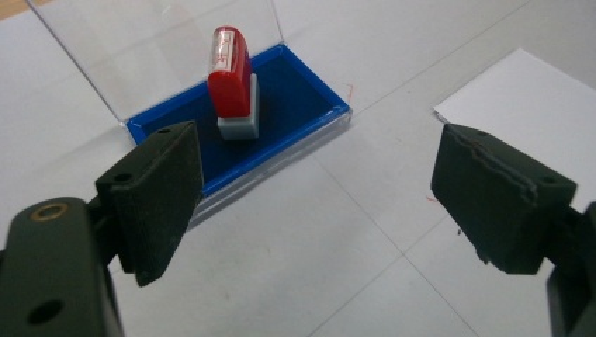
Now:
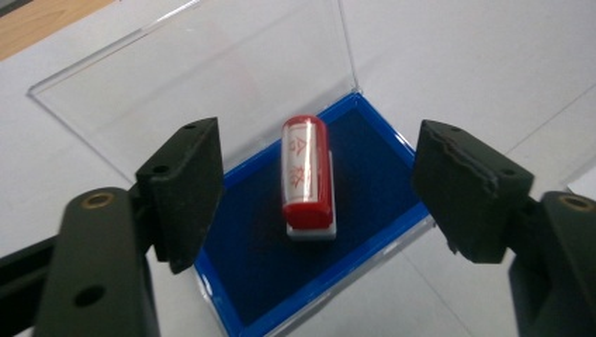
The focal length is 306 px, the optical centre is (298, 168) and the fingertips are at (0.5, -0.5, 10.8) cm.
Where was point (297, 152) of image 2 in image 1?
[219, 46]
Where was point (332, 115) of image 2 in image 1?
[261, 59]
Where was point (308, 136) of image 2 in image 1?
[229, 38]
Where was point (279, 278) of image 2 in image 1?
[210, 164]
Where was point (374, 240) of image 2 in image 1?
[287, 137]
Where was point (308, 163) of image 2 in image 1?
[226, 51]
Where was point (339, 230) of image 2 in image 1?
[260, 132]
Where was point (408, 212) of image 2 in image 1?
[314, 119]
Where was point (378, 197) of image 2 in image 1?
[294, 111]
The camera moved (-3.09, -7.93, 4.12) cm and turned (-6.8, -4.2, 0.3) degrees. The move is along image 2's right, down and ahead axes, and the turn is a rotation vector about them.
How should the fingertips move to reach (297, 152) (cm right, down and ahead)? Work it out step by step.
In image 1: (219, 46)
Lens distortion: small
Corrected for the turn = (219, 46) rotated by (6.8, 4.2, -0.3) degrees = (238, 4)
Parallax in y = 4 − 152 = -148 px
Pixels from centre = 4 − 168 = -164 px
Depth = (focal length × move down − pixels from centre × move ahead) ÷ parallax = (306 × (-7.93) − (-164) × 4.12) ÷ (-148) = (-2426.58 − (-675.68)) ÷ (-148) = -1750.9 ÷ (-148) = 11.8 cm
Right of the camera = (x − centre x) × depth ÷ focal length = (297 − 298) × 11.8 ÷ 306 = 0.0 cm
Down from the camera = (y − centre y) × depth ÷ focal length = (152 − 168) × 11.8 ÷ 306 = -0.6 cm
From the fingertips = (right, down, depth) − fingertips = (0.0, -0.6, 11.8) − (0.5, -0.5, 10.8) = (-0.5, -0.1, 1.0) cm
Between the fingers? maybe
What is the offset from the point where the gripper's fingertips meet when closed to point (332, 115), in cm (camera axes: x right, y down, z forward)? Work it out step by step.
In image 1: (261, 59)
Lens distortion: small
Corrected for the turn = (261, 59) rotated by (6.8, 4.2, -0.3) degrees = (282, 17)
Parallax in y = 17 − 115 = -98 px
Pixels from centre = 17 − 168 = -151 px
Depth = (focal length × move down − pixels from centre × move ahead) ÷ parallax = (306 × (-7.93) − (-151) × 4.12) ÷ (-98) = (-2426.58 − (-622.12)) ÷ (-98) = -1804.46 ÷ (-98) = 18.4 cm
Right of the camera = (x − centre x) × depth ÷ focal length = (332 − 298) × 18.4 ÷ 306 = 2.0 cm
Down from the camera = (y − centre y) × depth ÷ focal length = (115 − 168) × 18.4 ÷ 306 = -3.2 cm
From the fingertips = (right, down, depth) − fingertips = (2.0, -3.2, 18.4) − (0.5, -0.5, 10.8) = (1.5, -2.7, 7.6) cm
Between the fingers? no
